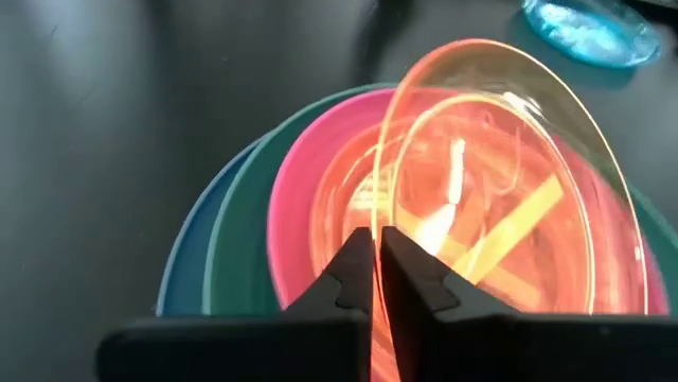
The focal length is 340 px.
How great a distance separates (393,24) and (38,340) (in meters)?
0.371

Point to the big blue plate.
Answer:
(181,281)

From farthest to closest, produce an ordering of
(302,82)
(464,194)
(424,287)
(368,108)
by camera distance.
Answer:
1. (302,82)
2. (368,108)
3. (464,194)
4. (424,287)

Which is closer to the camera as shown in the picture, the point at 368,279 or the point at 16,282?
the point at 368,279

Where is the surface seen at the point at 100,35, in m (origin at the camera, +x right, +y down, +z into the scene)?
(-0.196, -0.128, 0.279)

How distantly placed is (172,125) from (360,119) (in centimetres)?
14.3

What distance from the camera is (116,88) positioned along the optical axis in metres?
0.251

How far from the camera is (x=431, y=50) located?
34.3 centimetres

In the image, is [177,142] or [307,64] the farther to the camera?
[307,64]

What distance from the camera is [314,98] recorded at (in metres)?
0.279

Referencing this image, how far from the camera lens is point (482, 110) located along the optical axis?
160 mm

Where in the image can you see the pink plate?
(317, 202)

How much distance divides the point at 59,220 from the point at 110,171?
39 millimetres

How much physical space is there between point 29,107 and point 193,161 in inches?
4.66

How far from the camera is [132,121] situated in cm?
23.7

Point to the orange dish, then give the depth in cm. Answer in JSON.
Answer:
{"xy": [498, 181], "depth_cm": 15.6}

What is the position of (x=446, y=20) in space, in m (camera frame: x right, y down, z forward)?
(0.119, -0.191, 0.380)

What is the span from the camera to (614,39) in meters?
0.403

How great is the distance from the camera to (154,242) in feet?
0.637

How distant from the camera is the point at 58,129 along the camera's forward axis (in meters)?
0.224
